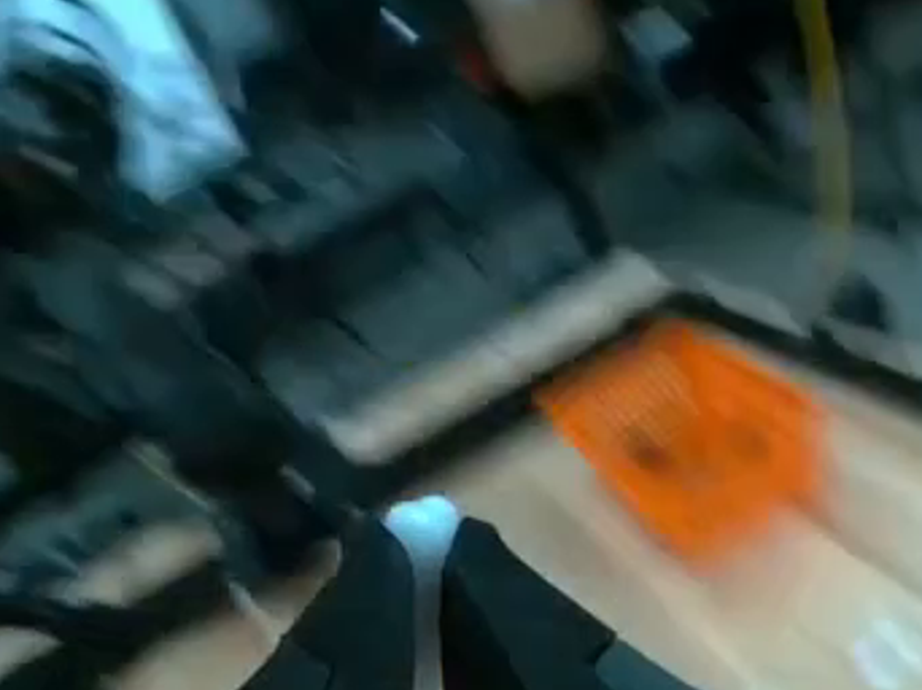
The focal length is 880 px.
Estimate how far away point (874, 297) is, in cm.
58.5
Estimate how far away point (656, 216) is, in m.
3.190
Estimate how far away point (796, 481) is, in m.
0.477
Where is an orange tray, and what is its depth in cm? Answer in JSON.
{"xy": [694, 429], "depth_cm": 58.3}
